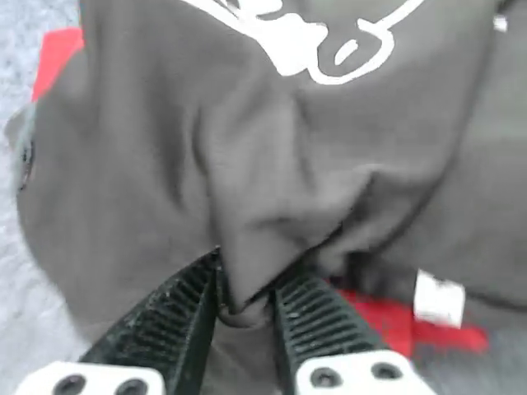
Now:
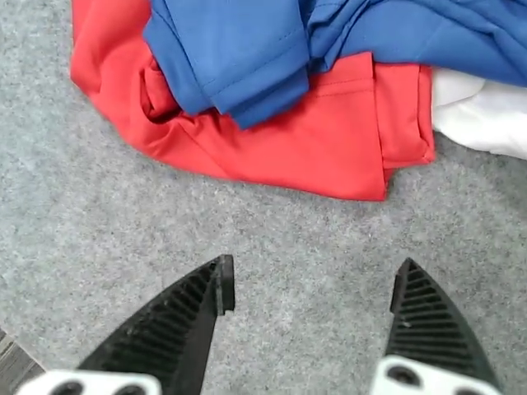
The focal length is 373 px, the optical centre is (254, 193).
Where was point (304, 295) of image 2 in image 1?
out of view
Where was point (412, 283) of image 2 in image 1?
on the gripper
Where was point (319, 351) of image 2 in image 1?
out of view
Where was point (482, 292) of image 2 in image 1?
out of view
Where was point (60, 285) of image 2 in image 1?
out of view
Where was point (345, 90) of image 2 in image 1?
hidden
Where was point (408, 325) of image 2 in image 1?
on the gripper
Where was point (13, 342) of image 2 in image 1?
out of view
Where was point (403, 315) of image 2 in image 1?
on the gripper
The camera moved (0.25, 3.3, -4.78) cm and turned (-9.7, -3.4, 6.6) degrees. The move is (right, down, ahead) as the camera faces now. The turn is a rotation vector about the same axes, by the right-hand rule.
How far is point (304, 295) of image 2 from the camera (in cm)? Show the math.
In image 1: out of view, so can't triangulate
Depth ~ 22.2 cm
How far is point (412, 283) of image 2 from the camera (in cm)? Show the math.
In image 1: it moves with the camera, so can't triangulate
Depth ~ 10.8 cm
